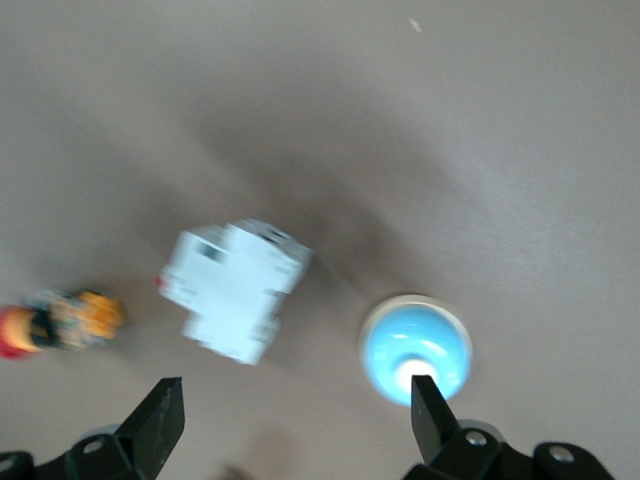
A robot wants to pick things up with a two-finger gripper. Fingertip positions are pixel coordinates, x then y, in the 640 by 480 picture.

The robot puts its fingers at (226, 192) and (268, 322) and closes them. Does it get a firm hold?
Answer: No

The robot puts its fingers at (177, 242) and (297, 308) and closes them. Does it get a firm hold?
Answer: Yes

